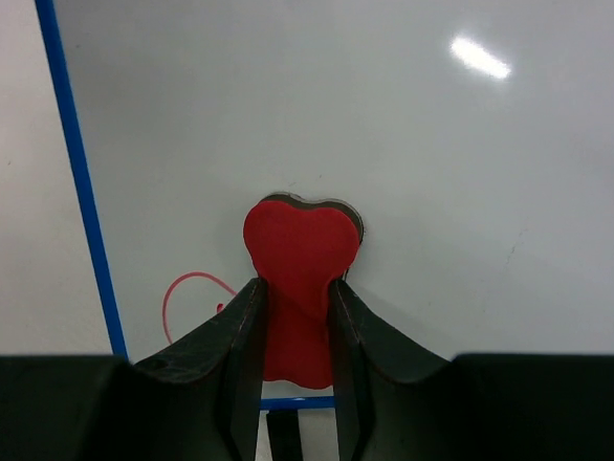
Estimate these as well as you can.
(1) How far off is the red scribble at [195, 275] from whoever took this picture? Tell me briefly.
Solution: 16.5cm or so.
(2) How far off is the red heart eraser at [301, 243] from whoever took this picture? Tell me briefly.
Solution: 13.3cm or so.
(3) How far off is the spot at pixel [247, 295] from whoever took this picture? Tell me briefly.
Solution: 12.2cm or so.
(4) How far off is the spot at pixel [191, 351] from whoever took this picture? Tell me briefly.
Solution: 8.1cm or so.
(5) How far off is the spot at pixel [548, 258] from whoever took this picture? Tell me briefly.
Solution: 15.5cm or so.
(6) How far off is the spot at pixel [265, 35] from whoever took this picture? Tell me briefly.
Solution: 14.0cm or so.
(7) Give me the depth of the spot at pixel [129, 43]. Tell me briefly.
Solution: It's roughly 14.5cm from the lens.
